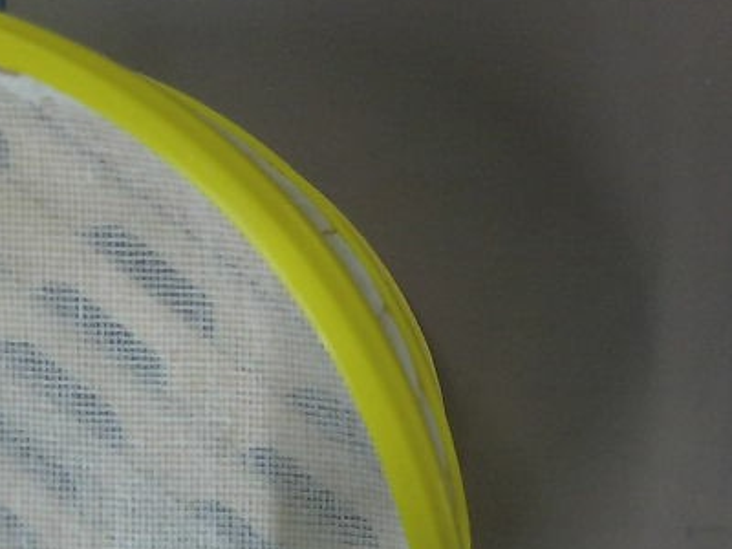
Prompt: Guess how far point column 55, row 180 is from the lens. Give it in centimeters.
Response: approximately 15.9 cm

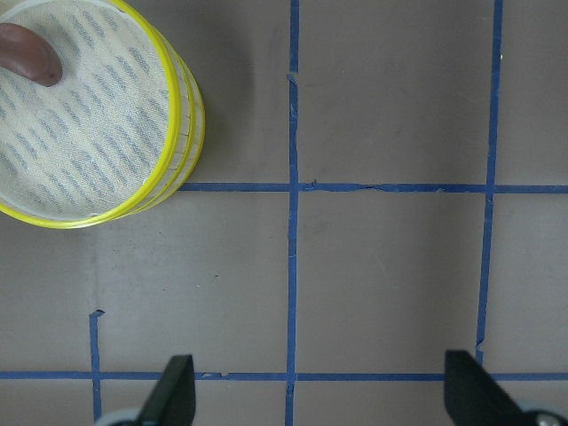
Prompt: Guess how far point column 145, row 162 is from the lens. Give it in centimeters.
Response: approximately 40.6 cm

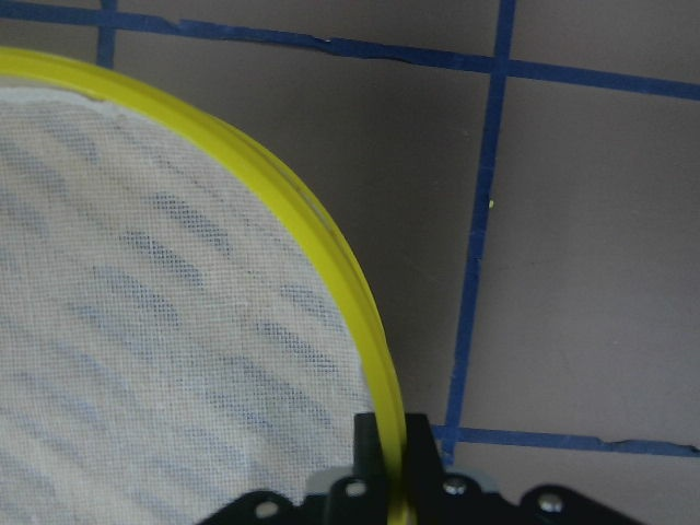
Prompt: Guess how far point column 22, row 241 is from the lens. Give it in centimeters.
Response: approximately 15.6 cm

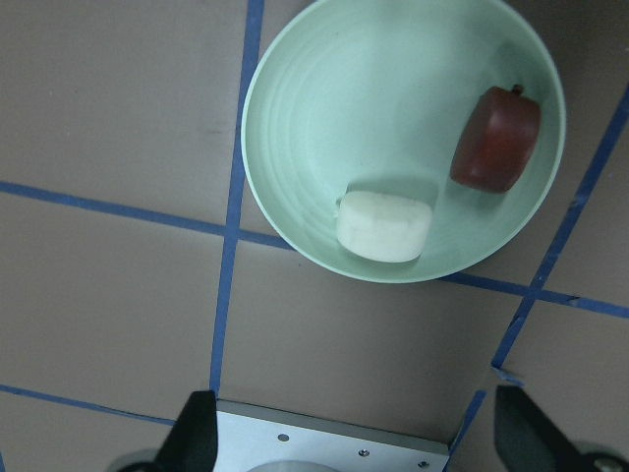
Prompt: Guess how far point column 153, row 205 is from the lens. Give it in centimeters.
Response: approximately 34.5 cm

